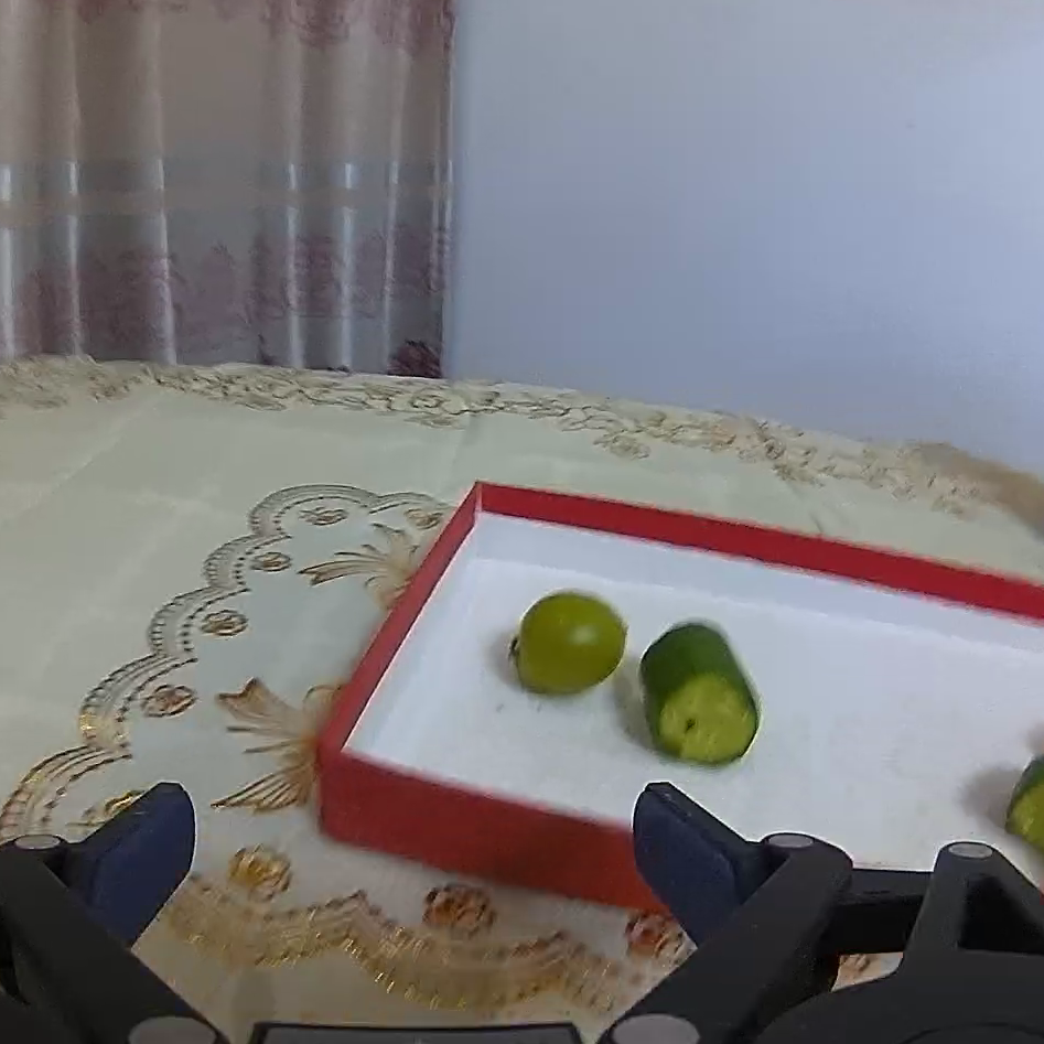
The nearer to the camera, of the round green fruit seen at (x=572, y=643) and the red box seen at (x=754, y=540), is the round green fruit.
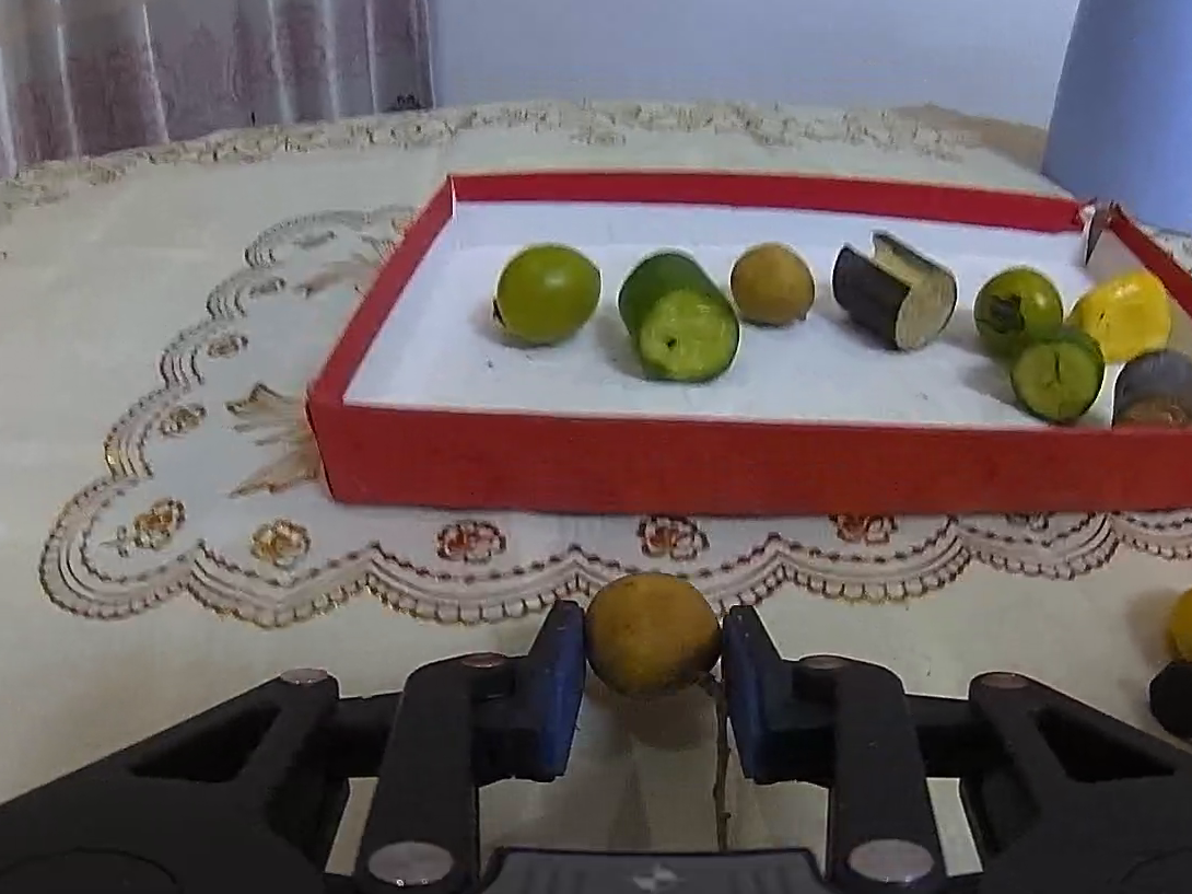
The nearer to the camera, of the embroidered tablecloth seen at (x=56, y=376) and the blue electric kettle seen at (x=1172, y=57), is the embroidered tablecloth.
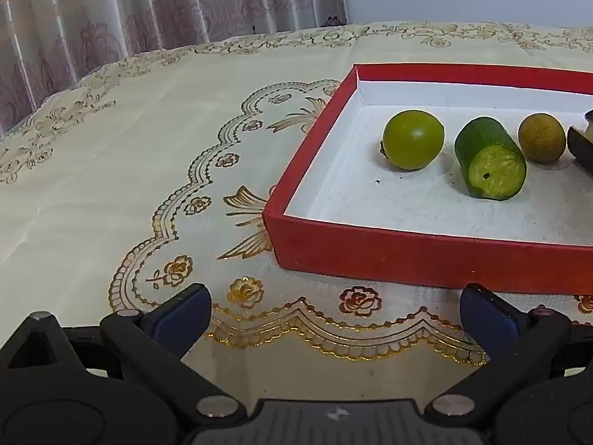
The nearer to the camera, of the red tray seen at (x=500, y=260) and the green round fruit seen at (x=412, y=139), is the red tray.
